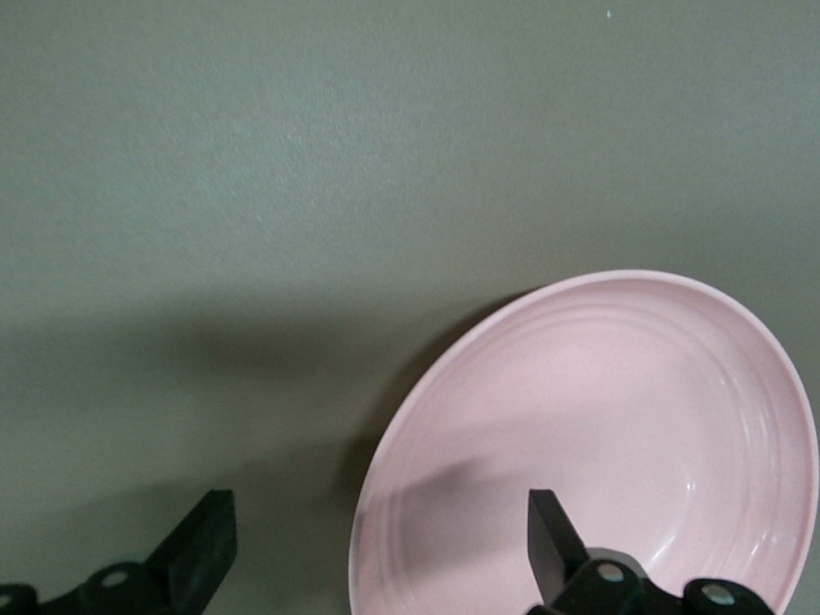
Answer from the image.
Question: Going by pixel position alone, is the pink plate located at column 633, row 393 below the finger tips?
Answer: no

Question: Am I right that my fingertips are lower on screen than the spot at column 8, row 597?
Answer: no

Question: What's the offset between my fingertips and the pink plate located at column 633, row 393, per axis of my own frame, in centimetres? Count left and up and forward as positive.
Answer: [-10.1, +2.5, +4.2]

